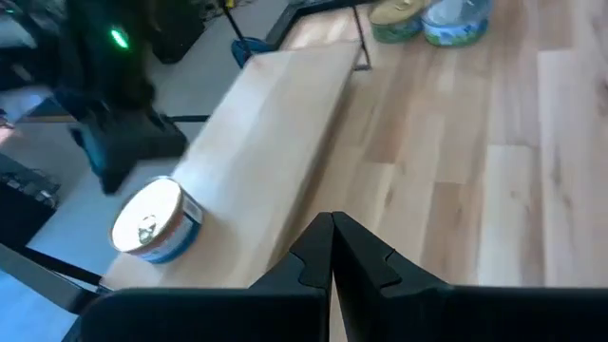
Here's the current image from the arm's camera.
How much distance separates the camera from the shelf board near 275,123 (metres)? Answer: Maybe 0.395 m.
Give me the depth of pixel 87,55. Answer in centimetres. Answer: Pixel 87,55 sits about 19.8 cm away.
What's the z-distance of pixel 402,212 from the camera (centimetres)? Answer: Maybe 29.9 cm.
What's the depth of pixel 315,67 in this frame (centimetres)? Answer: 43.8 cm or so.
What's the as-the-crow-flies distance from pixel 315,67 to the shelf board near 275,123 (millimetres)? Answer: They're about 111 mm apart.
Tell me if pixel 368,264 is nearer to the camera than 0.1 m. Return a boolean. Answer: true
